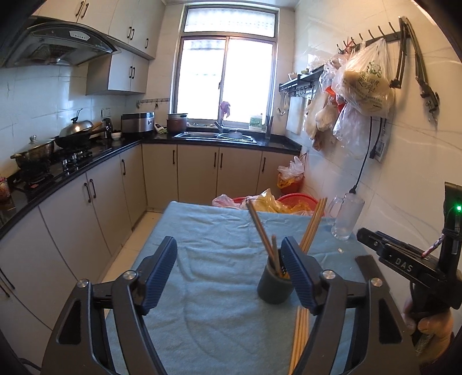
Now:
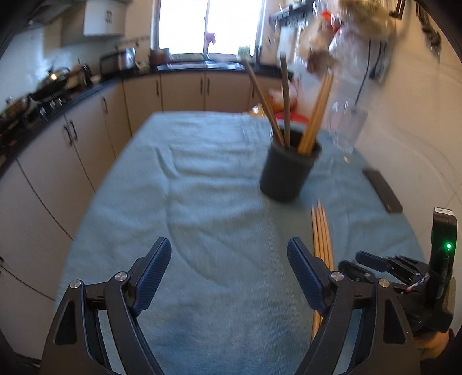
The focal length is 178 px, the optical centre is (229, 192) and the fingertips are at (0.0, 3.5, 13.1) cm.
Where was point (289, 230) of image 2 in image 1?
[276, 327]
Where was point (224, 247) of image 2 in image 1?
[225, 338]
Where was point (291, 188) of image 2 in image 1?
[281, 296]
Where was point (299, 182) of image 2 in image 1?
[287, 292]
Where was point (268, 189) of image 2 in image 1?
[263, 295]
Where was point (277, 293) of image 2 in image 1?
[260, 369]
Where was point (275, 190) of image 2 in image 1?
[268, 297]
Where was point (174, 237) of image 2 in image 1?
[190, 328]
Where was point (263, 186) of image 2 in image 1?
[259, 293]
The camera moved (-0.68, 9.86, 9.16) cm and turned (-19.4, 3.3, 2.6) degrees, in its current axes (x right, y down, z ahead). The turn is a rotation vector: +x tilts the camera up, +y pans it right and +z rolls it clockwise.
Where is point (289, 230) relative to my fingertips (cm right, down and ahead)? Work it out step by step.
Same point in image 1: (276, 327)
Lens distortion: too large to triangulate
Estimated depth ≈ 24.9 cm
Right of the camera ≈ 8.9 cm
Down from the camera ≈ 5.8 cm
Offset = (right, down, depth) − fingertips = (8.9, 5.8, 24.9) − (0.0, 3.5, 13.1) = (8.9, 2.3, 11.8) cm
Would closing now pinch that exact spot? no
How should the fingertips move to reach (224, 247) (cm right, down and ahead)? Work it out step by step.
Same point in image 1: (225, 338)
Lens distortion: too large to triangulate
Estimated depth ≈ 22.0 cm
Right of the camera ≈ -0.7 cm
Down from the camera ≈ 7.1 cm
Offset = (right, down, depth) − fingertips = (-0.7, 7.1, 22.0) − (0.0, 3.5, 13.1) = (-0.7, 3.6, 8.9) cm
Would closing now pinch that exact spot? no
